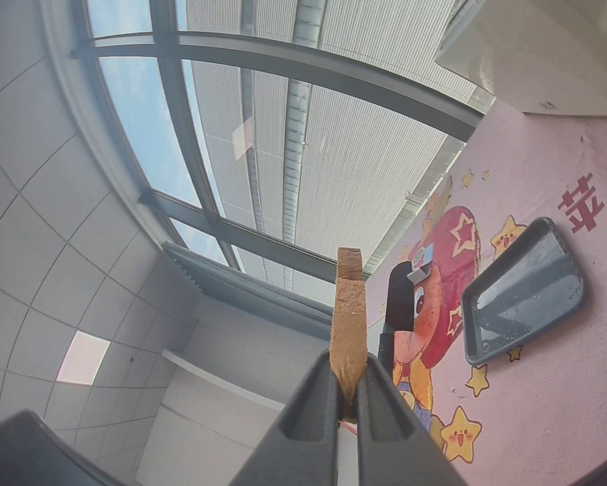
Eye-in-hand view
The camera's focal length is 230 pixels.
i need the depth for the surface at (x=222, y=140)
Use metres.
Depth: 1.235 m.

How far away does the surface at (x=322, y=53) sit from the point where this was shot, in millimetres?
Maybe 668 mm.

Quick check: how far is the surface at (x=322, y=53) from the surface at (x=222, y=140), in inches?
Somewhere around 30.3 in.

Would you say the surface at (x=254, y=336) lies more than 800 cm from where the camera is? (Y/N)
N

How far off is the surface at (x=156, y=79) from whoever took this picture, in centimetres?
Looks like 101.7 cm.

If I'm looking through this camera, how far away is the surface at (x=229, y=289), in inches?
Maybe 110.6 in.

